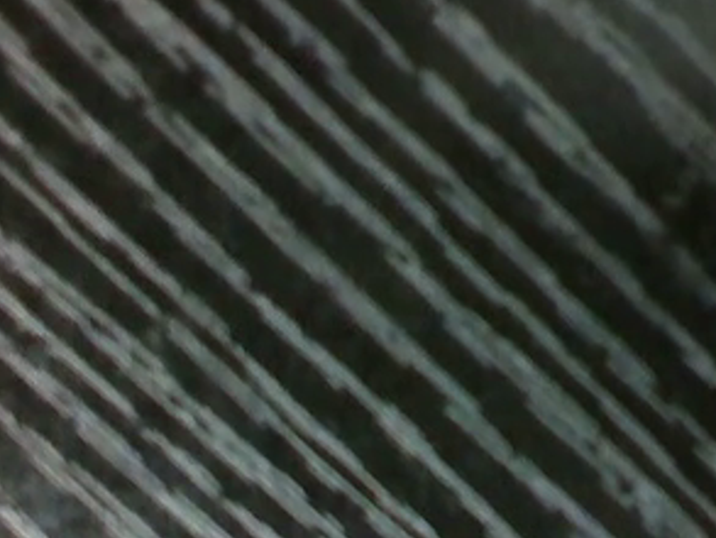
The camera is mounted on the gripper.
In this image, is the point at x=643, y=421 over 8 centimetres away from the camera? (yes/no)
Yes.
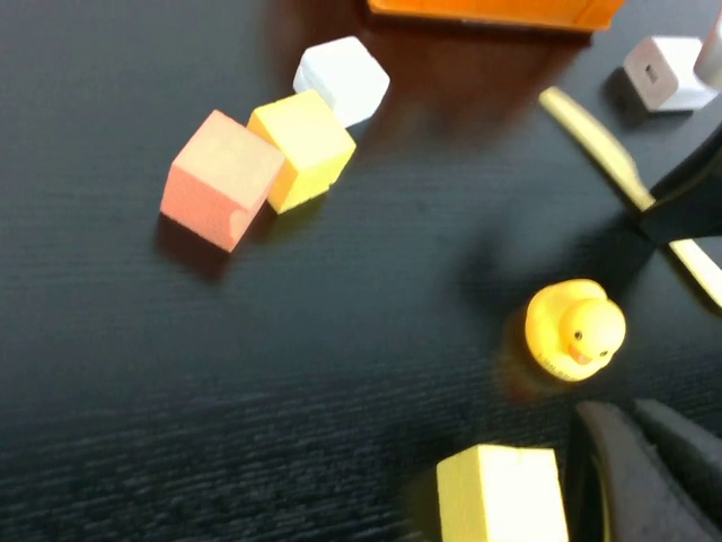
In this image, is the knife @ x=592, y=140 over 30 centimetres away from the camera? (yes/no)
Yes.
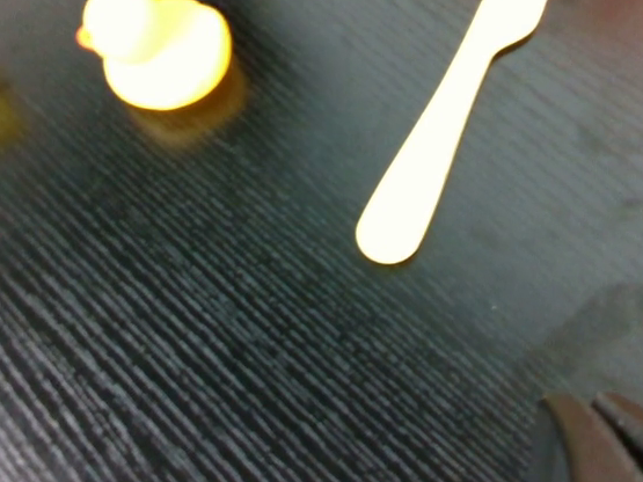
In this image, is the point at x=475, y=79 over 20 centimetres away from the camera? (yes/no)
Yes.
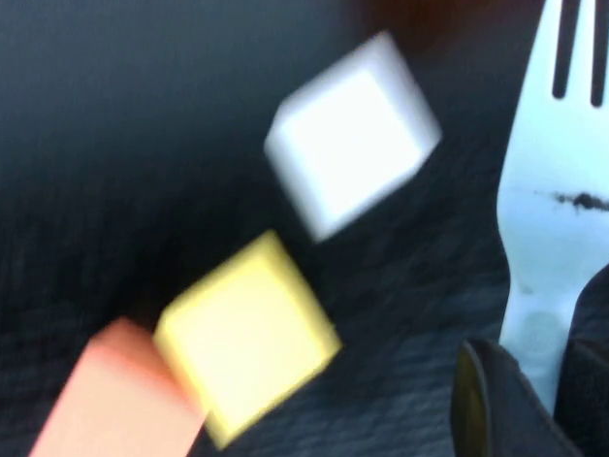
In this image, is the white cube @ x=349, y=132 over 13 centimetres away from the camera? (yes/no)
Yes.
